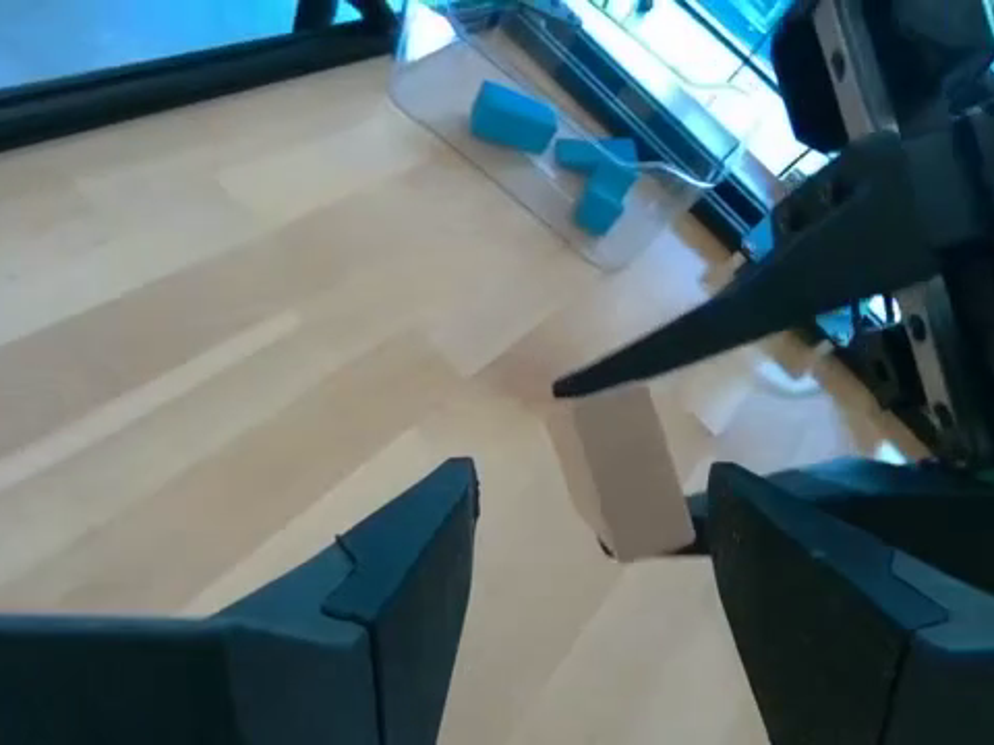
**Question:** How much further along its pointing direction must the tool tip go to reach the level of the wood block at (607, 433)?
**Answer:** Along the tool axis, the wood block at (607, 433) sits beyond the tool tip by 2.2 cm.

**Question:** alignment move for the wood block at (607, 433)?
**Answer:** Along its own axes, the gripper should go toward the wood block at (607, 433) by 0.6 cm to the right and 0.2 cm up.

